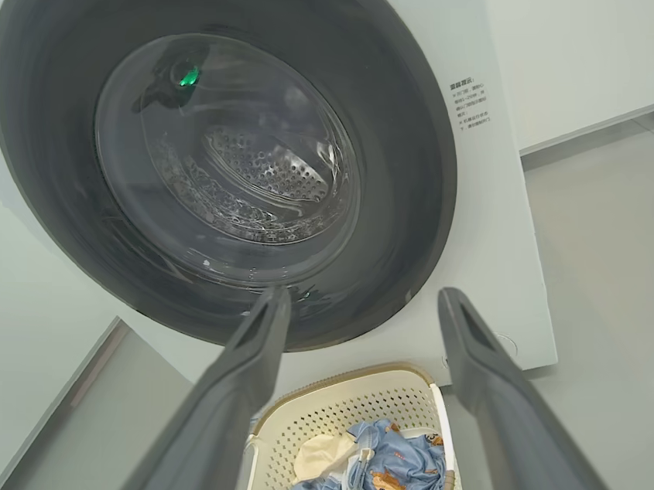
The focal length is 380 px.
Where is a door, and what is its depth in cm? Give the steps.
Location: (411, 178)
Opposite edges: (8, 168), (455, 168)
Apparent span = 455 - 8 = 447 px
Real span ≈ 45.4 cm
Depth = focal length * real span / apparent span = 380 * 45.4 / 447 = 38.6 cm
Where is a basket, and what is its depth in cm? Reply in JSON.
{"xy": [317, 417], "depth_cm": 57.5}
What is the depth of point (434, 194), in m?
0.365
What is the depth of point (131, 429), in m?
0.879
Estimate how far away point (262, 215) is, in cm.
46.5
